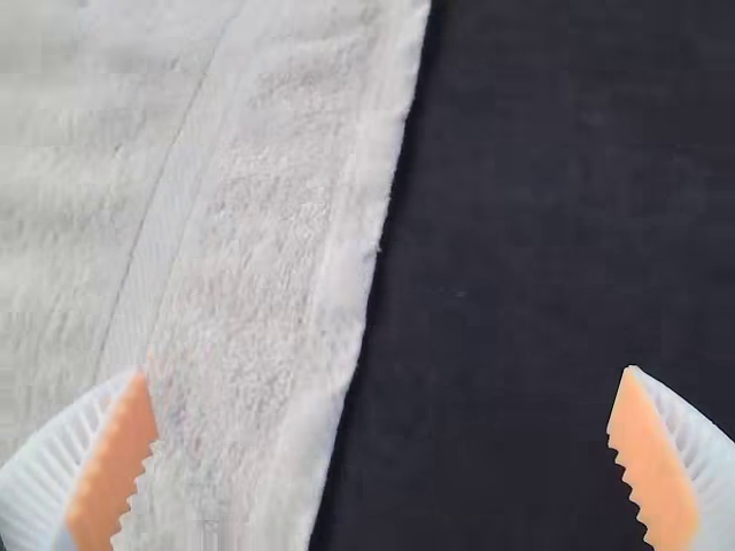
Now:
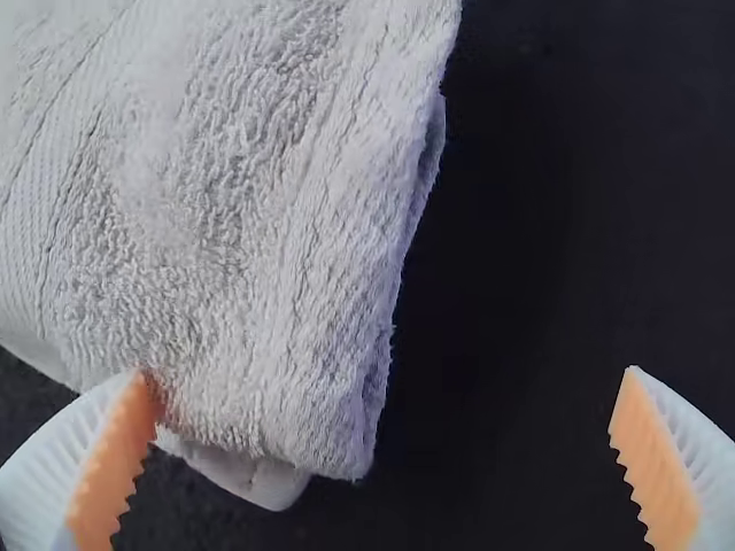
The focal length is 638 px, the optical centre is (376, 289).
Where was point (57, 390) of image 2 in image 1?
hidden
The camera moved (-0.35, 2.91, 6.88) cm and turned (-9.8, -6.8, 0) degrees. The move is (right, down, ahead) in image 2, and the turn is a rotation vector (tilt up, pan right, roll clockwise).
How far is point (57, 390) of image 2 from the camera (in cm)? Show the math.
Same point in image 1: hidden, so can't triangulate
Depth by eye ≈ 13.8 cm
